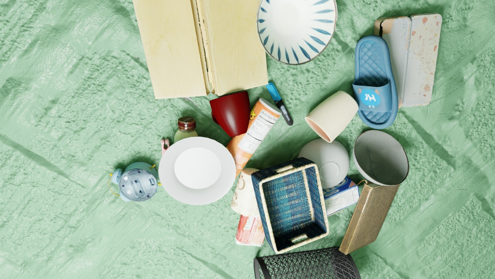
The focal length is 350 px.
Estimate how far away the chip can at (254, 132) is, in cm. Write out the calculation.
Edge pixels: (280, 112), (236, 174)
Physical span across the view ≈ 18.1 cm
Span in the image = √((280 - 236)² + (174 - 112)²) = 76 px
Distance = focal length · physical span / span in the image = 350 · 18.1 / 76 = 83.4 cm
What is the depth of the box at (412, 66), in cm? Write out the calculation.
Edge pixels: (407, 16), (407, 107)
Physical span across the view ≈ 21.2 cm
Span in the image = 107 - 16 = 91 px
Distance = focal length · physical span / span in the image = 350 · 21.2 / 91 = 81.5 cm
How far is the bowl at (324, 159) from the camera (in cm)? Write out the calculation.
Edge pixels: (310, 141), (341, 181)
Physical span across the view ≈ 12.8 cm
Span in the image = √((341 - 310)² + (181 - 141)²) = 51 px
Distance = focal length · physical span / span in the image = 350 · 12.8 / 51 = 87.8 cm
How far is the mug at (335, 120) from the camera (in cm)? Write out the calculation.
Edge pixels: (315, 132), (351, 96)
Physical span across the view ≈ 12.1 cm
Span in the image = √((351 - 315)² + (132 - 96)²) = 51 px
Distance = focal length · physical span / span in the image = 350 · 12.1 / 51 = 83.0 cm
